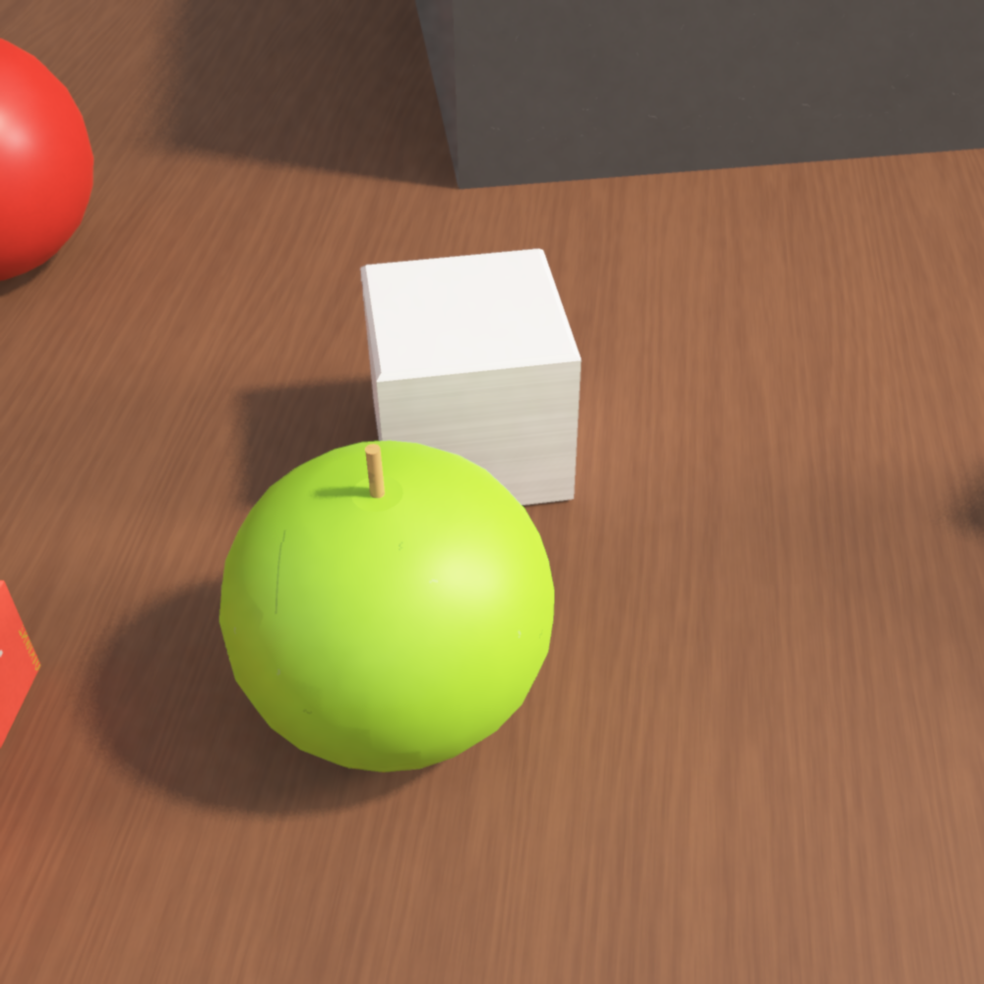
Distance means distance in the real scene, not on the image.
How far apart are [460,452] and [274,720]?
0.082 m

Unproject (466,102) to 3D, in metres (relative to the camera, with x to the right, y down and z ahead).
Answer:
(-0.008, -0.120, 0.369)

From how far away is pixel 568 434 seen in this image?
0.268 meters

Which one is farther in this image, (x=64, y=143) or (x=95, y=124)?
(x=95, y=124)

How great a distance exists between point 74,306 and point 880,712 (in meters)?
0.244

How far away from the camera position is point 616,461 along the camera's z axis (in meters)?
0.294

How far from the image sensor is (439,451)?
21.9 centimetres

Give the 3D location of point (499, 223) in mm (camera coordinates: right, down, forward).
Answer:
(2, -84, 374)

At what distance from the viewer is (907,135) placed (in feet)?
1.306

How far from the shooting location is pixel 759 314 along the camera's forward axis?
13.28 inches

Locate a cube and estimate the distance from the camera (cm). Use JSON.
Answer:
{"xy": [477, 366], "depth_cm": 25.2}

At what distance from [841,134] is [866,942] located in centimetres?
27.7

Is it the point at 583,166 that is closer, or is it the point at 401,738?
the point at 401,738

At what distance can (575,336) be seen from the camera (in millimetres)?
331

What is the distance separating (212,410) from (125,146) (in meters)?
0.153

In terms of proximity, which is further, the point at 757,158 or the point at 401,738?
the point at 757,158

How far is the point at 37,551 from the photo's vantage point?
27.3 cm

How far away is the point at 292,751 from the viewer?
0.234 metres
